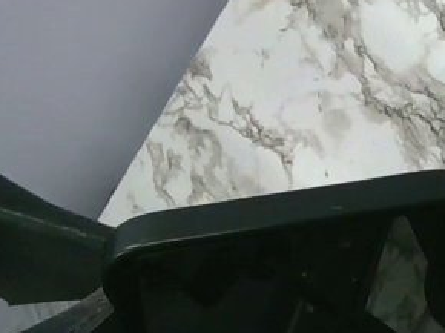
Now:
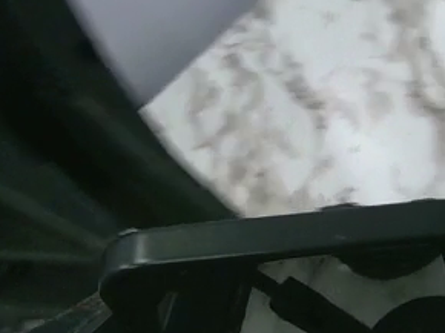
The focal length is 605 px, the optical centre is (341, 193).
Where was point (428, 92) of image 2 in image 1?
[380, 96]
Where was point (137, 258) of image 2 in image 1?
moved
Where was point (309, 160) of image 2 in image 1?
hidden
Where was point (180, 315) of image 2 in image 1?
on the gripper
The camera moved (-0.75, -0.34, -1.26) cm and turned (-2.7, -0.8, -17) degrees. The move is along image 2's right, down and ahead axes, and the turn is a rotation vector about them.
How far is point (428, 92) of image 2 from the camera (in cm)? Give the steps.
Same point in image 1: (380, 96)
Lens distortion: small
Without the rotation = (380, 96) rotated by (2.7, 0.8, 17) degrees = (420, 84)
Disparity in x = 420 - 428 = -8 px, too small to triangulate
Estimated depth ≈ 44.1 cm
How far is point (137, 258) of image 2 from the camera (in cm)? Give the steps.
Same point in image 1: it moved, so can't triangulate
Estimated depth ≈ 9.6 cm
